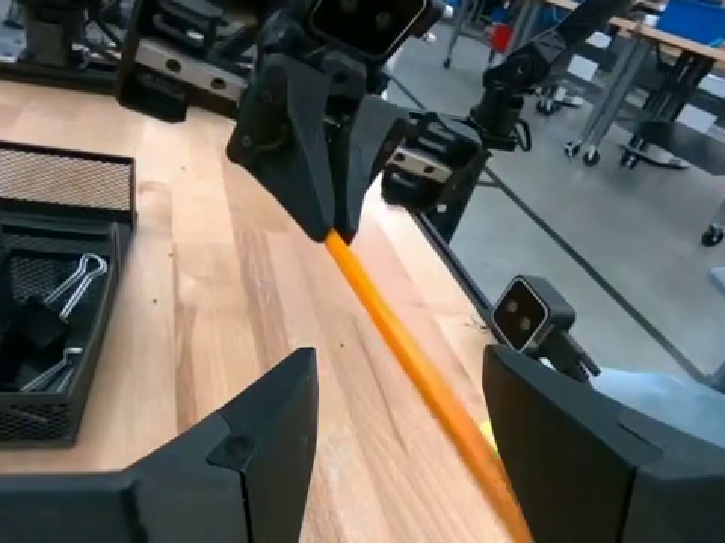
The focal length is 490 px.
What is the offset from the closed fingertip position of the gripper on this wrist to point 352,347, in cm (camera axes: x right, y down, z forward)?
(-1.5, 3.0, 21.4)

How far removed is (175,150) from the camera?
488mm

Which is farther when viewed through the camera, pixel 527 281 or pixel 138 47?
pixel 527 281

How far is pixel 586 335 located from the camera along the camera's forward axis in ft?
6.348

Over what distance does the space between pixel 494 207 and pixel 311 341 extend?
257.1 centimetres

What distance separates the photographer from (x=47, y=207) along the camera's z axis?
0.351 m

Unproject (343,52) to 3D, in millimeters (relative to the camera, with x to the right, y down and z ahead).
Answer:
(-9, -107, 238)

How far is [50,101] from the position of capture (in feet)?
1.649

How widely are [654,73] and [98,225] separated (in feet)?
14.569

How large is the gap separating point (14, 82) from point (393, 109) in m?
0.500

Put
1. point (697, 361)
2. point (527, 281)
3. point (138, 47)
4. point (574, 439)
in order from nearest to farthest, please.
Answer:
point (574, 439)
point (138, 47)
point (527, 281)
point (697, 361)

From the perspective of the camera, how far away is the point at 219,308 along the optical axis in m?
0.321

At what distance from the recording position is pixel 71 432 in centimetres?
21.8

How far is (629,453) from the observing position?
0.200 feet

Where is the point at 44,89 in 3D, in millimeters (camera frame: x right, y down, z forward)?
(-347, -198, 522)

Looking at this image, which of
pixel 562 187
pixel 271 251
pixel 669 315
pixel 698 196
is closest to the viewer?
pixel 271 251

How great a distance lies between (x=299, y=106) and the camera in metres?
0.209

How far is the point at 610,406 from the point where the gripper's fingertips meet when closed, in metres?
0.046

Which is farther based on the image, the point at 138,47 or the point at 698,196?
the point at 698,196

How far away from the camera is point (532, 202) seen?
2.944 metres

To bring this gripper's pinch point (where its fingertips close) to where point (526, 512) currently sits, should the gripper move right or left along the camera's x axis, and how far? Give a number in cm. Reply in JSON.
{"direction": "right", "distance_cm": 2.2}

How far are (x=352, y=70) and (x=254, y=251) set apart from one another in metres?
0.189

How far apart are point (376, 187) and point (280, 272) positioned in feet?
0.674

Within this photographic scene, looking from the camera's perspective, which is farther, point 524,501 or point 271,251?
point 271,251

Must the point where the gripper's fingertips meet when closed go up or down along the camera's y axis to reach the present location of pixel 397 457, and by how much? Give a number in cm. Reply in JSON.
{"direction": "down", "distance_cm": 8.1}

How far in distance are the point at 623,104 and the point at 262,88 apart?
4369mm

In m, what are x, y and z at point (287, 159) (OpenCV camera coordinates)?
(-0.033, -0.050, 0.217)
